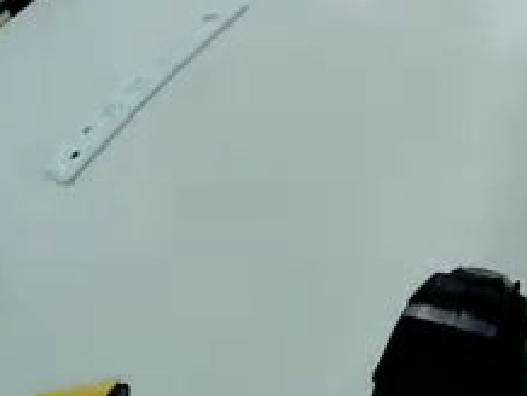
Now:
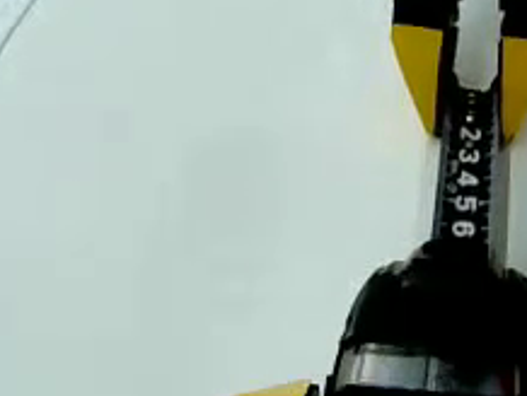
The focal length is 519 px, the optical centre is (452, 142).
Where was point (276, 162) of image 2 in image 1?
[381, 223]
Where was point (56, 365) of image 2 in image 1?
[173, 327]
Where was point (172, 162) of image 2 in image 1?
[302, 208]
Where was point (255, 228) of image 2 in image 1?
[356, 263]
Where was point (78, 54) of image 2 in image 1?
[232, 112]
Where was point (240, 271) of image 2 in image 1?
[339, 290]
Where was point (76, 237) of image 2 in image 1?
[212, 243]
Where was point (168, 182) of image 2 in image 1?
[296, 221]
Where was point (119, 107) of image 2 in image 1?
[264, 160]
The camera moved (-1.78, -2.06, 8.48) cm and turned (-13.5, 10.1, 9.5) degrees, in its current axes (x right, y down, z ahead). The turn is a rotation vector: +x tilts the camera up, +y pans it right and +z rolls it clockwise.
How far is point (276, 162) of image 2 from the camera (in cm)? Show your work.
In image 1: (381, 223)
Lens distortion: too large to triangulate
Depth ≈ 21.6 cm
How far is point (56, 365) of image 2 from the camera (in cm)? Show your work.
In image 1: (173, 327)
Lens distortion: too large to triangulate
Depth ≈ 16.2 cm
